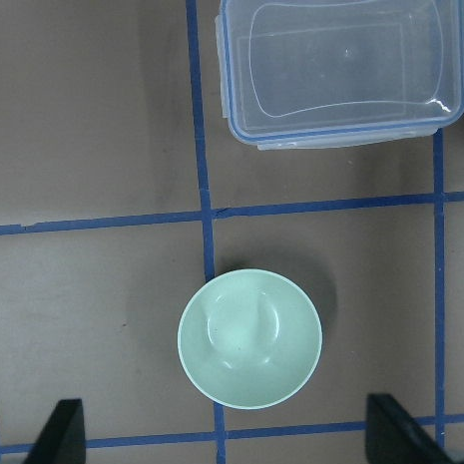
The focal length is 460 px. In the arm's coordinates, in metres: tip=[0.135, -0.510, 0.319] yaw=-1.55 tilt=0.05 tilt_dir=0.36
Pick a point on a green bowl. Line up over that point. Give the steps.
Green bowl: at (248, 336)
Where the gripper would land: (206, 286)
Offset right in the picture ≈ 0.044 m
Offset up in the picture ≈ -0.061 m
Picture right, in the arm's axes = (cos(yaw), sin(yaw)) = (cos(-1.55), sin(-1.55)) = (0.021, -1.000)
Picture up, in the arm's axes = (-sin(yaw), cos(yaw)) = (1.000, 0.021)
Move = offset right * picture right + offset up * picture up = 0.044 * (0.021, -1.000) + (-0.061) * (1.000, 0.021) = (-0.060, -0.045) m
New position = tip + move = (0.135, -0.510) + (-0.060, -0.045) = (0.075, -0.555) m
Distance to move = sqrt((-0.060)^2 + (-0.045)^2) = 0.075 m
Lined up before moving (within 0.02 m)? 0.075 >= 0.02, so no
